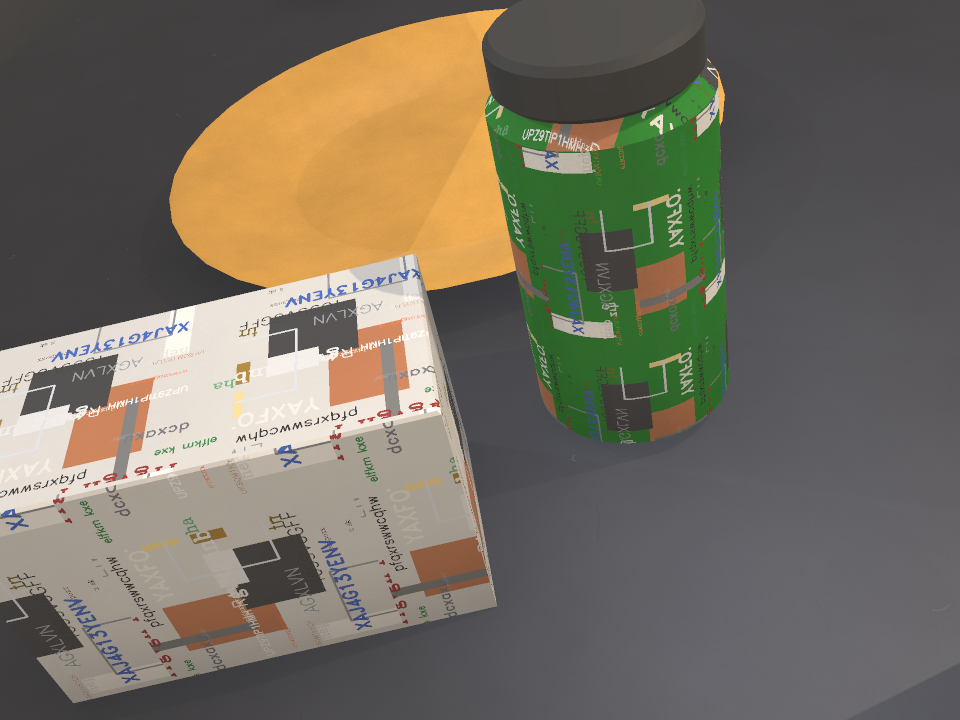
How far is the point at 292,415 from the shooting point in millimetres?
242

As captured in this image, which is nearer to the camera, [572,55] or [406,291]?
[572,55]

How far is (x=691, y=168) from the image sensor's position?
25.7 centimetres

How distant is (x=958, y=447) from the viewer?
0.964 ft

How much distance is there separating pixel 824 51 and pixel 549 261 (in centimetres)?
28.7

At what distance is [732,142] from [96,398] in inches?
11.62

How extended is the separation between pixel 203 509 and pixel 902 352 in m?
0.222

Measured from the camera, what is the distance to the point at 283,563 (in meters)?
0.258

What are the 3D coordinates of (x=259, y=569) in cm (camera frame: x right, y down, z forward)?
(-5.6, 5.3, 25.8)

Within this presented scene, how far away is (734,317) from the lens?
0.355 m

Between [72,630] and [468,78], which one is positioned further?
[468,78]

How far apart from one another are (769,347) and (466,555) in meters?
0.137

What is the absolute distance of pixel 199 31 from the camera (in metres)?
0.669

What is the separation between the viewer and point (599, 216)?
258 millimetres

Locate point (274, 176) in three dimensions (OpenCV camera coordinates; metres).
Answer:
(-0.097, -0.087, 0.480)

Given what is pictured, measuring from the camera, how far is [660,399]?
11.78 inches

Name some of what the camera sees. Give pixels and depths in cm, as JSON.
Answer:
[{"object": "jar", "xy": [614, 208], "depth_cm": 25.6}]

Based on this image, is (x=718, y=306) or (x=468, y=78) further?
(x=468, y=78)
